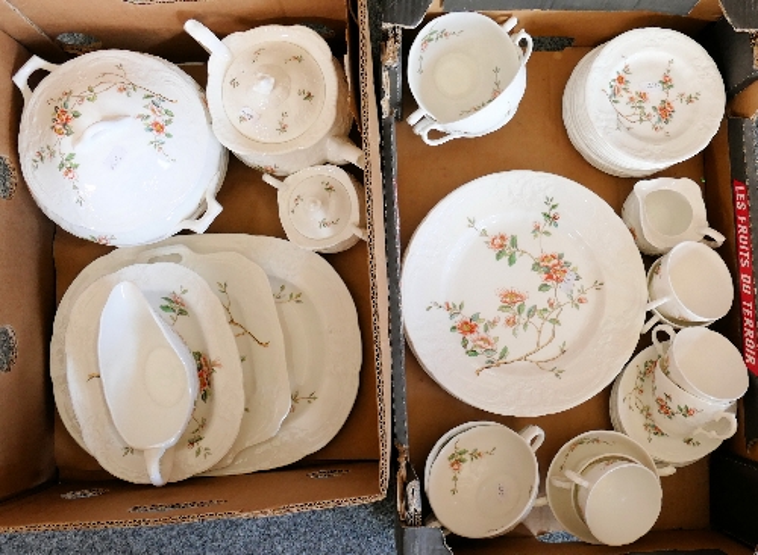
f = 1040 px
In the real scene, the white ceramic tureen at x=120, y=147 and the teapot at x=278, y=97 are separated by 17 cm, point to point.
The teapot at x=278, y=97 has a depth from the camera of 106 cm.
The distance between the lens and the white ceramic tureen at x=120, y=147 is 103 cm.
